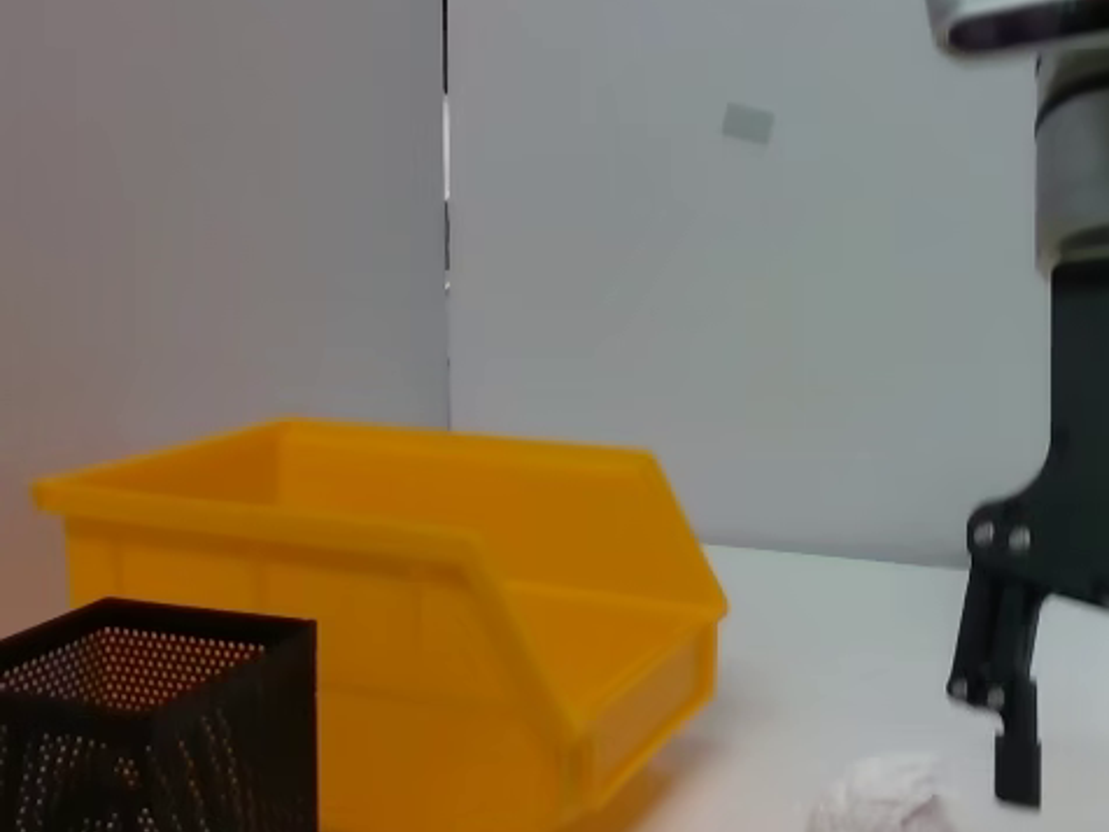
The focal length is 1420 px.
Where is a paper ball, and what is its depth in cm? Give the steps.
Position in the image: (886, 826)
Endpoints: (811, 811), (949, 811)
Span in the image = 949 - 811 = 138 px
Physical span: about 4.7 cm
Distance = focal length * physical span / span in the image = 1420 * 4.7 / 138 = 48.4 cm
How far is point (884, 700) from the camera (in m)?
0.64
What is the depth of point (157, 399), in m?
0.66
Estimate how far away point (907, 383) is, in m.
0.85
